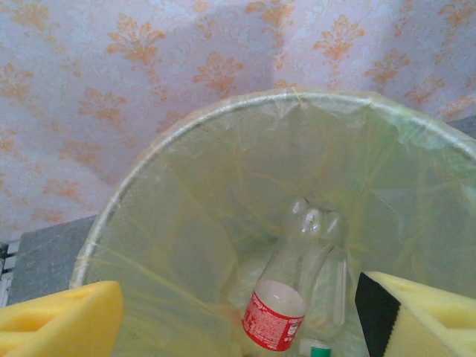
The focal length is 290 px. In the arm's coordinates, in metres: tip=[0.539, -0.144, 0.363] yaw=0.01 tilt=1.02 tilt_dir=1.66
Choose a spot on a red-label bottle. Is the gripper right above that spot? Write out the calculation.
Red-label bottle: at (277, 316)
Where the gripper would land: (273, 341)
Gap right in the picture ≈ 0.006 m
Gap up in the picture ≈ 0.023 m
Picture right, in the arm's axes = (cos(yaw), sin(yaw)) = (cos(0.01), sin(0.01)) = (1.000, 0.010)
Picture up, in the arm's axes = (-sin(yaw), cos(yaw)) = (-0.010, 1.000)
Move = gap right * picture right + gap up * picture up = 0.006 * (1.000, 0.010) + 0.023 * (-0.010, 1.000) = (0.006, 0.023) m
Target = tip + move = (0.539, -0.144) + (0.006, 0.023) = (0.545, -0.121) m
Distance to move = sqrt(0.006^2 + 0.023^2) = 0.024 m
Lined up (within 0.02 m)? 0.024 >= 0.02, so no
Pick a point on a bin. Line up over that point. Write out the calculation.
Bin: at (171, 223)
Where the gripper would land: (273, 341)
Gap right in the picture ≈ -0.073 m
Gap up in the picture ≈ 0.081 m
Picture right, in the arm's axes = (cos(yaw), sin(yaw)) = (cos(0.01), sin(0.01)) = (1.000, 0.010)
Picture up, in the arm's axes = (-sin(yaw), cos(yaw)) = (-0.010, 1.000)
Move = gap right * picture right + gap up * picture up = -0.073 * (1.000, 0.010) + 0.081 * (-0.010, 1.000) = (-0.074, 0.080) m
Target = tip + move = (0.539, -0.144) + (-0.074, 0.080) = (0.465, -0.064) m
Distance to move = sqrt((-0.074)^2 + 0.080^2) = 0.109 m
Lined up to begin with (within 0.02 m)? 0.109 >= 0.02, so no
